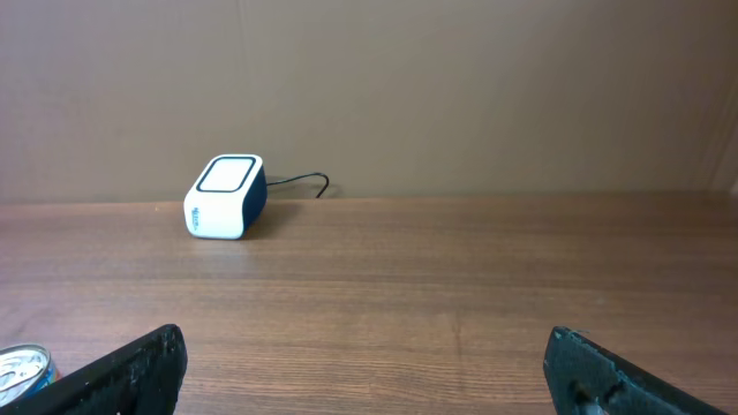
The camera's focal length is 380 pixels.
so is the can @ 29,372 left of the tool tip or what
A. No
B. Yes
B.
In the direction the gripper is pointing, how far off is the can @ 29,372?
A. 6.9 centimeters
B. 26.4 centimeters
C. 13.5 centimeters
C.
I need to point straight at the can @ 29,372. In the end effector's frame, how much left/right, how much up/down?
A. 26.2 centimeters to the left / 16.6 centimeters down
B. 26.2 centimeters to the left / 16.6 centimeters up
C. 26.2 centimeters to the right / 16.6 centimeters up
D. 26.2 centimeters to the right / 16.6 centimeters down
A.
